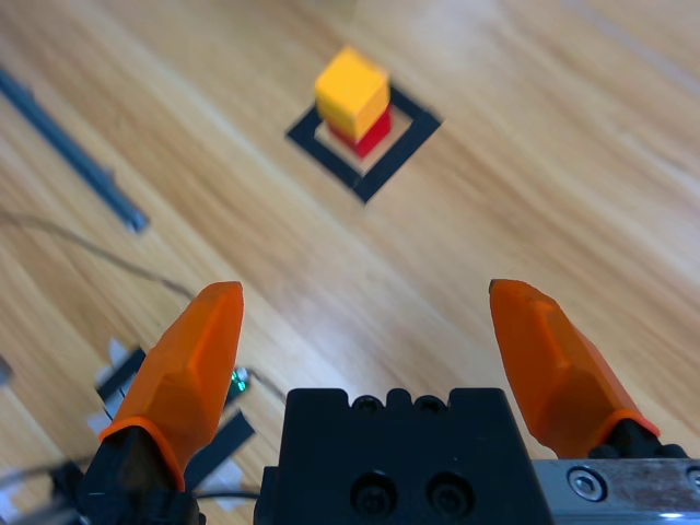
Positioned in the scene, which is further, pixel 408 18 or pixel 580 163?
pixel 408 18

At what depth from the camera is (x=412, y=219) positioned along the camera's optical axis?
1.212ft

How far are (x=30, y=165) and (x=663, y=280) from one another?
58.3cm

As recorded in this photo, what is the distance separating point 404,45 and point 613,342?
0.31 metres

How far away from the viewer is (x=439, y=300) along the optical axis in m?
0.36

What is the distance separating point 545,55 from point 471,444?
0.40 metres

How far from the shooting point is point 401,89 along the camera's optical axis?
386 millimetres

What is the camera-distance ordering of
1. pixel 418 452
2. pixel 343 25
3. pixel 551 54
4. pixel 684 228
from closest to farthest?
pixel 418 452 → pixel 684 228 → pixel 551 54 → pixel 343 25

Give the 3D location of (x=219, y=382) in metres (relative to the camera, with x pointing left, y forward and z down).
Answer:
(0.035, 0.116, 0.030)

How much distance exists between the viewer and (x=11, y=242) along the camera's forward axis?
1.344 feet

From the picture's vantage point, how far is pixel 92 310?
0.39m

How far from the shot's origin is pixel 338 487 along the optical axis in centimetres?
6.6

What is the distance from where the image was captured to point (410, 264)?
0.36 meters

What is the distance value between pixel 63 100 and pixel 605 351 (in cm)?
55.1

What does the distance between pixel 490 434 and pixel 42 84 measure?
53.7cm

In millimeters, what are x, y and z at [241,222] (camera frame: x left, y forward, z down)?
(98, 387, -44)

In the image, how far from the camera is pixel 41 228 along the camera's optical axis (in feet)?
1.34

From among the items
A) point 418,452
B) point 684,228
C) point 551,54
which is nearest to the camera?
point 418,452

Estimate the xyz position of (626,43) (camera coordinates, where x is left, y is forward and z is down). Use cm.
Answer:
(-24.0, 36.8, -19.8)

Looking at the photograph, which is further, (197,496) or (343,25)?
(343,25)

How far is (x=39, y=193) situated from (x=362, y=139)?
32.1 centimetres

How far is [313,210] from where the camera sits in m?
0.38

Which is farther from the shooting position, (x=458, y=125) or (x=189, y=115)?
(x=189, y=115)
